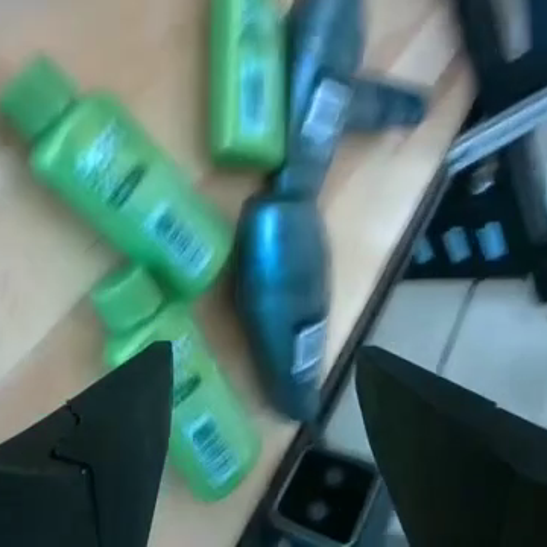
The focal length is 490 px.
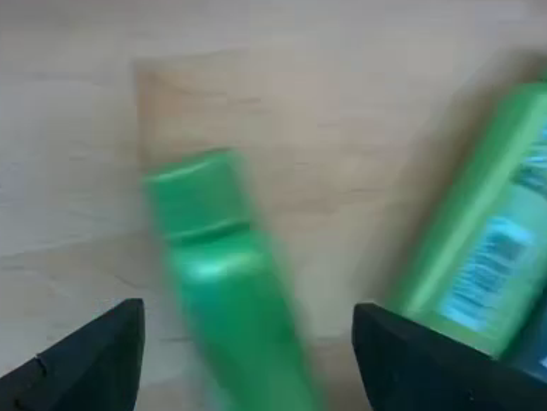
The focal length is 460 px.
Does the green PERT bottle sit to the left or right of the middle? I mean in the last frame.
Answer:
right
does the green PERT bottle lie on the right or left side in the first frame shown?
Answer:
left
